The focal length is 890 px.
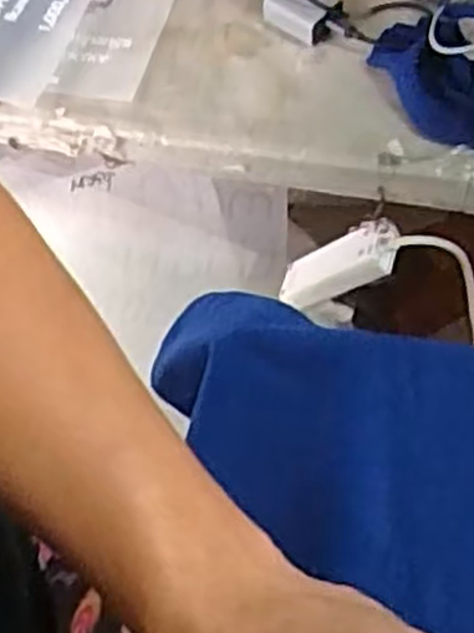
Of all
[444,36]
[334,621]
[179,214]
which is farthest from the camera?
[179,214]

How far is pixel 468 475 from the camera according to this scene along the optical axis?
14.96 inches

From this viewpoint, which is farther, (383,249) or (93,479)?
(383,249)

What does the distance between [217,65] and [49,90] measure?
12.6cm

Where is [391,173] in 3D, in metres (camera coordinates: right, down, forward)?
(0.107, -0.099, 0.612)

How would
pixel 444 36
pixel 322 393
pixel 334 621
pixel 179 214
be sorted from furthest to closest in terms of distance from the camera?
pixel 179 214
pixel 444 36
pixel 322 393
pixel 334 621

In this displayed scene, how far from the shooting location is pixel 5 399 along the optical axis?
0.311 m

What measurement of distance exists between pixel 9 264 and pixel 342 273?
1.371 feet

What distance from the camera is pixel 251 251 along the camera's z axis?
84.5 centimetres

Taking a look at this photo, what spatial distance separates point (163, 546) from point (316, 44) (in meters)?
0.455

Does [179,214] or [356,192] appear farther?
[179,214]

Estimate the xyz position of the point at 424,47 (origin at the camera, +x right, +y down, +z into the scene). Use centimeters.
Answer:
(13.7, -19.5, 63.0)

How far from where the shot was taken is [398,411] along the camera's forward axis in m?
0.392

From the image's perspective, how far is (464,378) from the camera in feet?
1.285

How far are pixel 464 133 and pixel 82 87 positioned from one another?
0.280 m

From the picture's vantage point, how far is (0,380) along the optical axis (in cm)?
31.0

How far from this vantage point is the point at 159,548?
31.7cm

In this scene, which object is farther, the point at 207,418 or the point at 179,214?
the point at 179,214

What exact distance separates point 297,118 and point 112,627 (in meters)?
0.391

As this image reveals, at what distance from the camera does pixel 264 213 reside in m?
0.845

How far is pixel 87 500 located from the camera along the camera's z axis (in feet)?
1.037

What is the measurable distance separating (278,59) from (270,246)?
0.216 meters

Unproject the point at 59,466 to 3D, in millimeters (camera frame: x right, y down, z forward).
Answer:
(-61, 50, 315)
